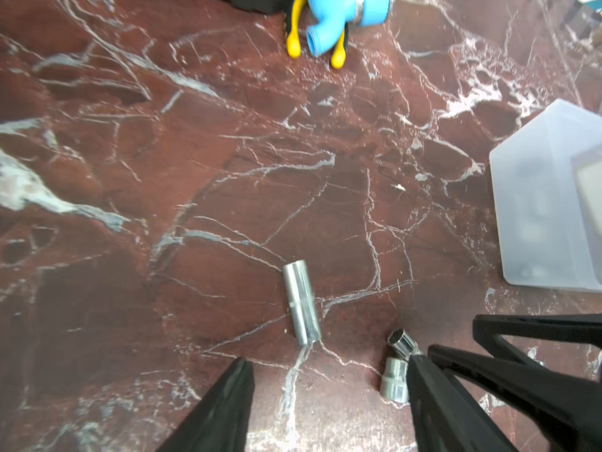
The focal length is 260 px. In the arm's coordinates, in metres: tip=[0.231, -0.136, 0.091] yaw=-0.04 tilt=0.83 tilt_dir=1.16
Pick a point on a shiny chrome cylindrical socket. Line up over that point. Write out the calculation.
Shiny chrome cylindrical socket: pixel (301, 296)
Where the gripper would land: (283, 338)
Error right in the image ≈ 0.007 m
Error up in the image ≈ 0.024 m
Image right, in the arm's axes = (cos(yaw), sin(yaw)) = (cos(-0.04), sin(-0.04)) = (0.999, -0.040)
Image up, in the arm's axes = (-sin(yaw), cos(yaw)) = (0.040, 0.999)
Move = error right × image right + error up × image up = 0.007 × (0.999, -0.040) + 0.024 × (0.040, 0.999) = (0.008, 0.024) m
Target = tip + move = (0.231, -0.136) + (0.008, 0.024) = (0.239, -0.112) m
Distance to move = √(0.008² + 0.024²) = 0.025 m
Lined up before moving (within 0.02 m)? 0.025 ≥ 0.02, so no
